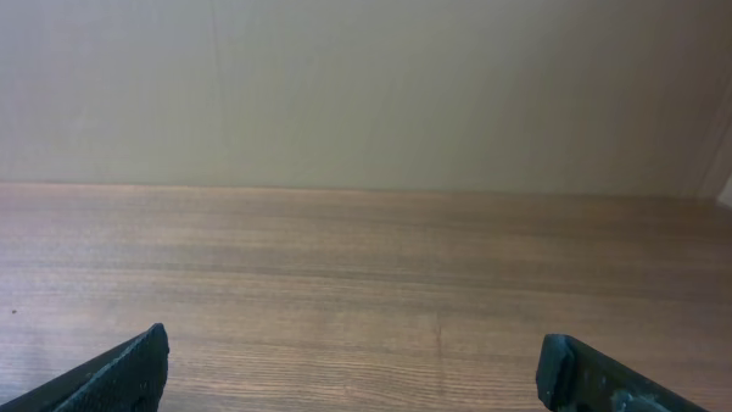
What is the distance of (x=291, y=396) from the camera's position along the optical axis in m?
0.292

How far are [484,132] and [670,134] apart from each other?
0.277m

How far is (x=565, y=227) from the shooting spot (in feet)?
1.755

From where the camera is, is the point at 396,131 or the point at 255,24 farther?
the point at 396,131

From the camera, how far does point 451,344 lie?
13.48 inches

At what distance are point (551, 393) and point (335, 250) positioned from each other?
390 millimetres

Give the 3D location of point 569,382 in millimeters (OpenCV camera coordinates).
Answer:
(44, 38, 86)

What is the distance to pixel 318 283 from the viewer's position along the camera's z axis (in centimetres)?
41.7

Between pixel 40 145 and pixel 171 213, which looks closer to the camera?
pixel 171 213

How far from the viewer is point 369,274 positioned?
17.02 inches

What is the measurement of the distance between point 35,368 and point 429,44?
550 mm

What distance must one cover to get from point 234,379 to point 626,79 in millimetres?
618

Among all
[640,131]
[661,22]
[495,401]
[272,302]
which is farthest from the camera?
[640,131]

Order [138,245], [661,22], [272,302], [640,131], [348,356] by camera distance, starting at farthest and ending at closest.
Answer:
[640,131], [661,22], [138,245], [272,302], [348,356]

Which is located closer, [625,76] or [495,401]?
[495,401]

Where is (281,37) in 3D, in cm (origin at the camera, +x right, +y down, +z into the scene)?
(-11.6, -23.2, 54.2)

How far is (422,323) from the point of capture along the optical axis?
1.198ft

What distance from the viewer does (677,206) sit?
1.965 feet

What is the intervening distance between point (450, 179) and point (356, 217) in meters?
0.178

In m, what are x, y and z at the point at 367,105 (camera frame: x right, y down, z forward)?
(0.002, -0.148, 0.582)

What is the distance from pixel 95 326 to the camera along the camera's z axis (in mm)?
353

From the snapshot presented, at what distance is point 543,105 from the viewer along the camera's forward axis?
22.67 inches

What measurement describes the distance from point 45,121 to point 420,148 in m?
0.585
